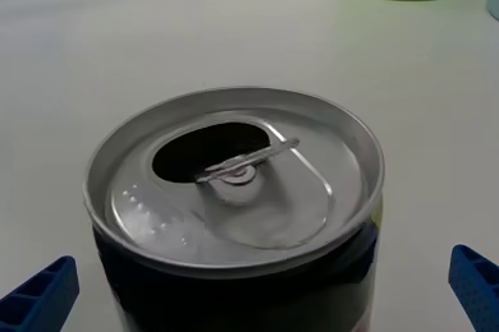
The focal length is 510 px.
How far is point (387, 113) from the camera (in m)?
0.297
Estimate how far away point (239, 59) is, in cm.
36.9
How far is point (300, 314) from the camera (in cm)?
7.6
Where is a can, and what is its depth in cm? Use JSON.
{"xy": [241, 266], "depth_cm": 7.0}
